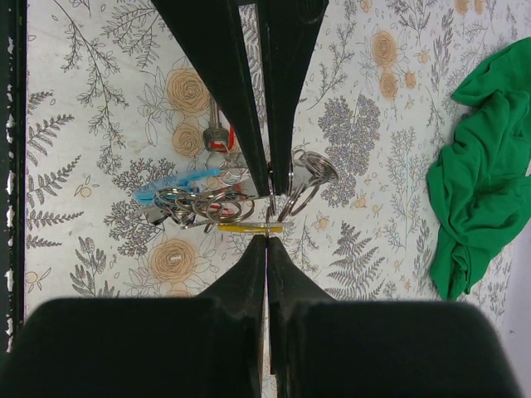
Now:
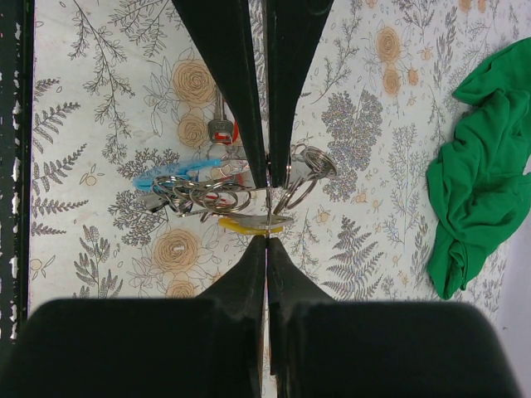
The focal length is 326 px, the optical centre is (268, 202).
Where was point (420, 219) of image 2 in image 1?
[421, 223]
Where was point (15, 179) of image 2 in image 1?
[9, 192]
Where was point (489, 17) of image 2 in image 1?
[487, 18]
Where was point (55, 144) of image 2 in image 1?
[49, 157]
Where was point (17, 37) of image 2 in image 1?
[10, 52]
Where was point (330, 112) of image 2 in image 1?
[327, 117]
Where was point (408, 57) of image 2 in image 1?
[405, 60]
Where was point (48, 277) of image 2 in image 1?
[44, 289]
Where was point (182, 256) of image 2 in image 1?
[179, 266]
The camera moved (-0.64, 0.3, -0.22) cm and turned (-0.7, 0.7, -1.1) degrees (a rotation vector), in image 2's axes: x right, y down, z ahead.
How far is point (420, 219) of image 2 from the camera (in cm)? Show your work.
Same point in image 1: (421, 223)
Lens distortion: small
Without the rotation = (421, 223) rotated by (0.7, -0.7, 1.1) degrees = (416, 222)
Shift in x = 416 − 420 = -4 px, too small to triangulate
Depth by eye ≈ 44.1 cm
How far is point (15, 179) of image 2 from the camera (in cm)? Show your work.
Same point in image 1: (9, 192)
Lens distortion: small
Without the rotation = (9, 192) rotated by (0.7, -0.7, 1.1) degrees = (3, 183)
Shift in x = 3 − 15 = -12 px
Pixels from centre = 3 − 268 = -265 px
Depth = (focal length × move right − pixels from centre × move ahead) / shift = (326 × (-0.64) − (-265) × (-0.22)) / (-12) = (-208.64 − 58.3) / (-12) = -266.94 / (-12) = 22.2 cm
